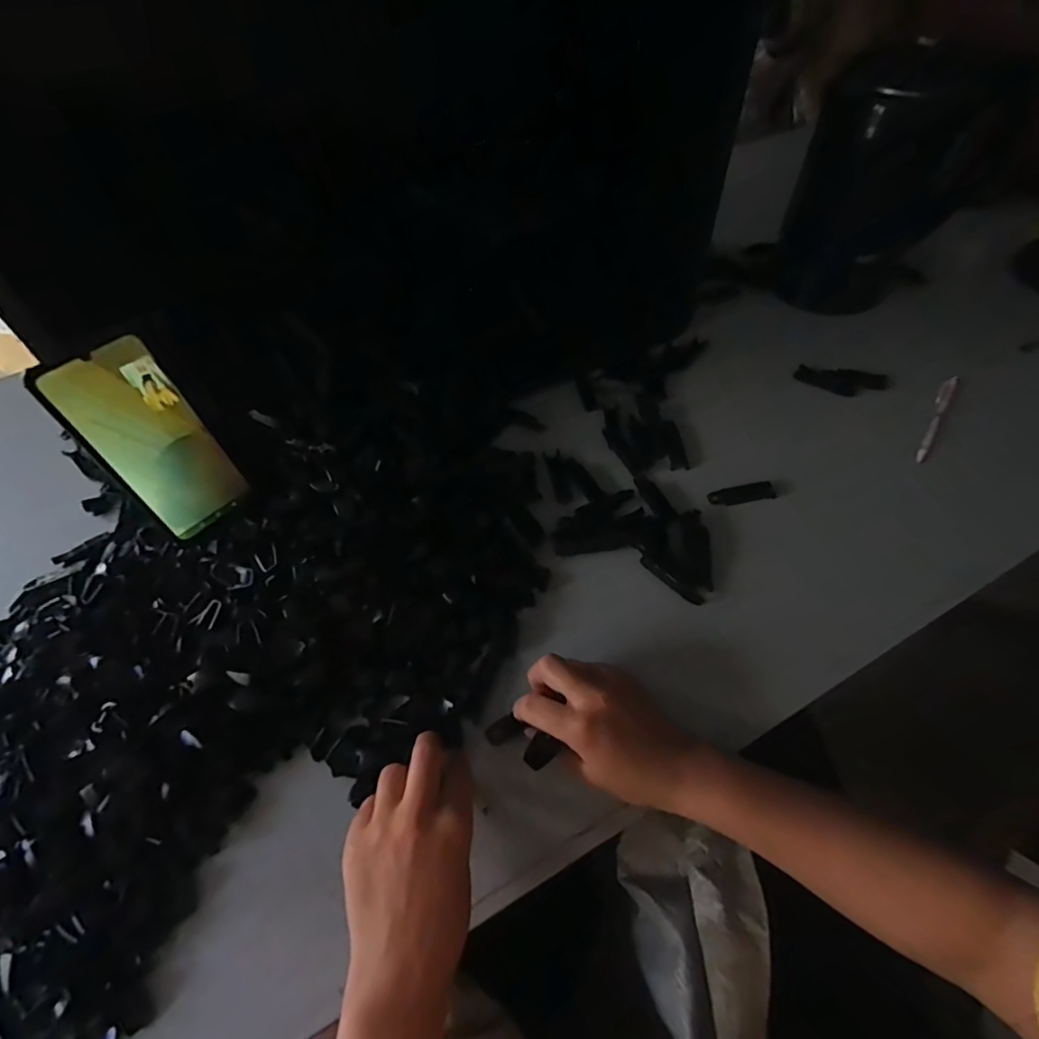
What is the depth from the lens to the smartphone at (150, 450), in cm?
42.7
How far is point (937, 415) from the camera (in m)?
0.567
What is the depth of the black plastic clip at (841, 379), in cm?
61.5
